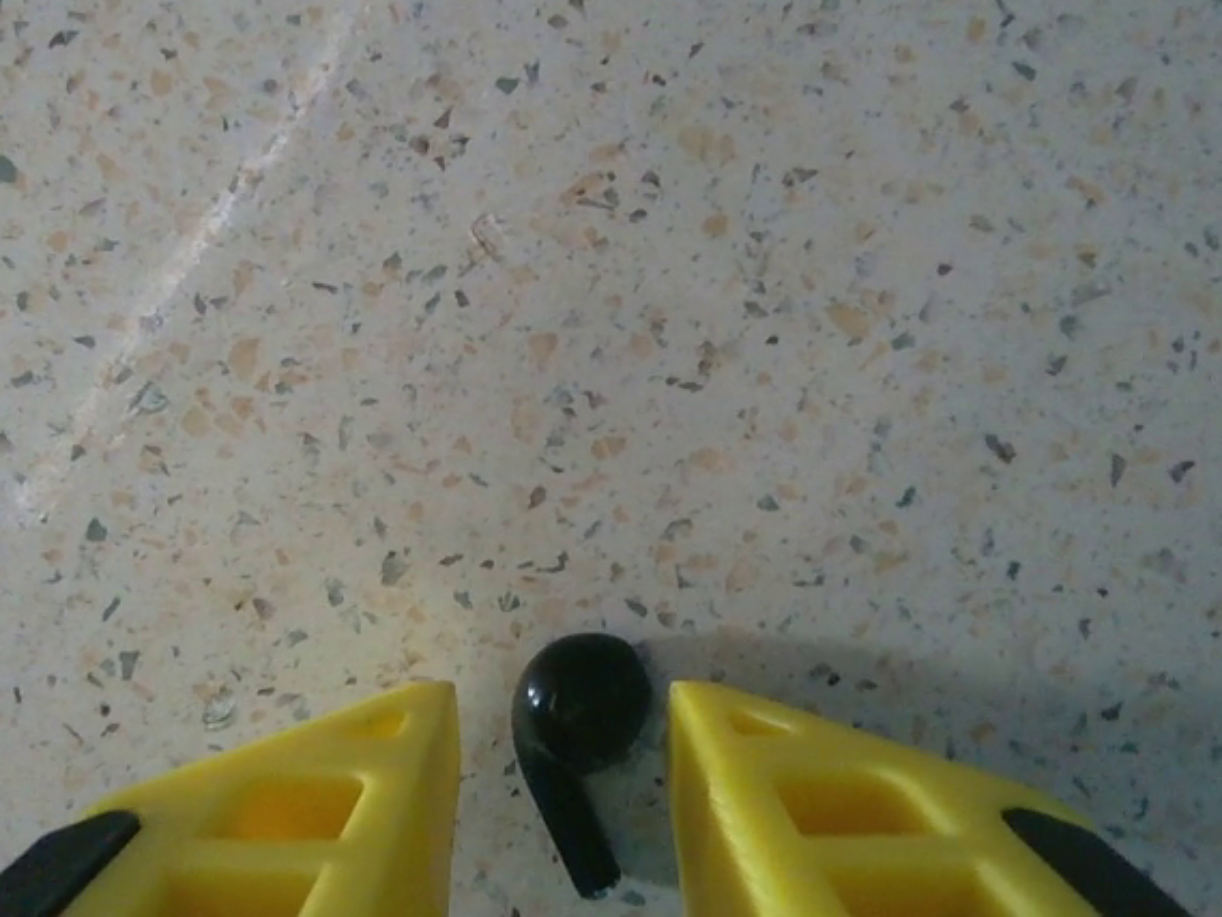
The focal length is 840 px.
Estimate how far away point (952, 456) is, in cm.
10.3
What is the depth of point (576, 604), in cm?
10.6
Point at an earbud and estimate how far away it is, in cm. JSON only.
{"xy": [580, 701], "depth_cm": 10.0}
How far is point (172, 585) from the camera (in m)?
0.11
